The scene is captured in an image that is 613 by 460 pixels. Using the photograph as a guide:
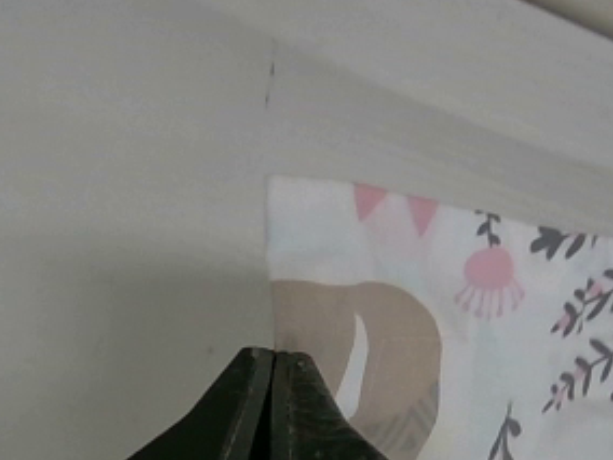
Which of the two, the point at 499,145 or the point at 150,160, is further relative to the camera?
the point at 499,145

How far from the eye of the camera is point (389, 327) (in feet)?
0.92

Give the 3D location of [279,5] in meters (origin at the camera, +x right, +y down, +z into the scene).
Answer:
(-0.009, -0.076, 0.292)

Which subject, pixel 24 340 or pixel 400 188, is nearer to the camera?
pixel 24 340

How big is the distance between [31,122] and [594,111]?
19.7 cm

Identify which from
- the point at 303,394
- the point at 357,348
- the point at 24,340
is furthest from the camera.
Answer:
the point at 357,348

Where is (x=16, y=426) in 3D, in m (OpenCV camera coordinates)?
(-0.087, 0.059, 0.249)

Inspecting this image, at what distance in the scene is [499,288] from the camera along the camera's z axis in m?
0.29

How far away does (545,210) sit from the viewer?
300 millimetres

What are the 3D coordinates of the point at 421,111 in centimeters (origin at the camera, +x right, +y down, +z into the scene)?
(4.0, -4.1, 29.6)

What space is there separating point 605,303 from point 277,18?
0.498ft

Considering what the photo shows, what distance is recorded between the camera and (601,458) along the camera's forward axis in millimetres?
286

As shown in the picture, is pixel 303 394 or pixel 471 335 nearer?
pixel 303 394

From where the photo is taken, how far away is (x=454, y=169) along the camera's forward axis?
29.5cm

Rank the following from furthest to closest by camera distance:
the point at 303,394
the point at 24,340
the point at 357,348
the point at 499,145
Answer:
1. the point at 499,145
2. the point at 357,348
3. the point at 24,340
4. the point at 303,394

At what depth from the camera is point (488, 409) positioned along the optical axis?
0.922ft

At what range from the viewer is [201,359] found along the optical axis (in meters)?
0.26

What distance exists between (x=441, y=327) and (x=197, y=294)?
82mm

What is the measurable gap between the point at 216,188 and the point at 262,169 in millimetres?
17

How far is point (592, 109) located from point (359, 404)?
0.14m

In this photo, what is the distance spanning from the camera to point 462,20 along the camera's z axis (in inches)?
12.07

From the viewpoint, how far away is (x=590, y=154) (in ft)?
1.01

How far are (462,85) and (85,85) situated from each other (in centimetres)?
13.0
